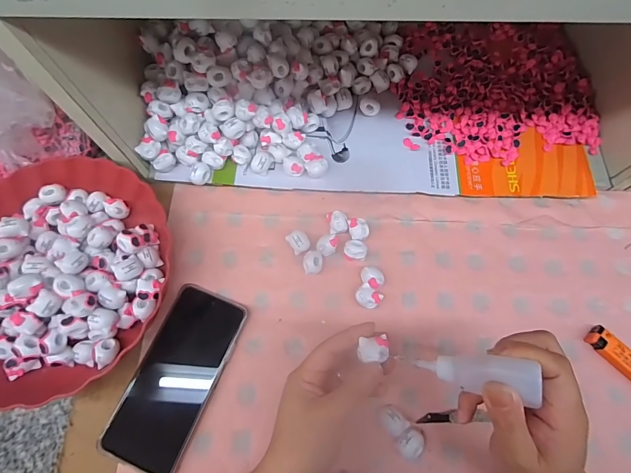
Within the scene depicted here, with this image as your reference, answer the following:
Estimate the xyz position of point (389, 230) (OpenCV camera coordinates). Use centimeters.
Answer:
(8.6, -0.7, 39.4)

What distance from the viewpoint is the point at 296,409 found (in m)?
0.268

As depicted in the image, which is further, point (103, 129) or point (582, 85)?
point (582, 85)

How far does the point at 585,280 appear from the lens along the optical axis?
371 millimetres

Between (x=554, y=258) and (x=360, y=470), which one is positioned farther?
(x=554, y=258)

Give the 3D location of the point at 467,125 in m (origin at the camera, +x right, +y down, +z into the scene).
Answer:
(0.190, -0.140, 0.423)

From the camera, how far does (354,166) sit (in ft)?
1.350

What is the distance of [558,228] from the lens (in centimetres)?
38.6

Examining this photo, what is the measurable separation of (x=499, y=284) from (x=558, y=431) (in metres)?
0.187

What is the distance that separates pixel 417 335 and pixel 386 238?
0.109m

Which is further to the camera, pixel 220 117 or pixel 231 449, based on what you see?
pixel 220 117

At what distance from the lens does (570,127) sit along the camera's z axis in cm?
41.6

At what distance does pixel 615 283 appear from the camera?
371 millimetres

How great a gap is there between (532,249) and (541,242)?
0.043 feet

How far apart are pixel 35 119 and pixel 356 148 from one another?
0.345 meters

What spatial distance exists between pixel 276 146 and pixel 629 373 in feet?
1.409

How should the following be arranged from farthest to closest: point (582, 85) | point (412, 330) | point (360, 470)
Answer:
point (582, 85) → point (412, 330) → point (360, 470)

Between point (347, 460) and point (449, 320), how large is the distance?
0.551 feet

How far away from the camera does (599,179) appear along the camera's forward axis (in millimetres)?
409

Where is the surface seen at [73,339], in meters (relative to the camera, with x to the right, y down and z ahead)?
(-0.239, 0.102, 0.344)

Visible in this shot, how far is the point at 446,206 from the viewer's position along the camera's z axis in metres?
0.405

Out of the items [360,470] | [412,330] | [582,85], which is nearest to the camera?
[360,470]

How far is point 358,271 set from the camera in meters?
0.376
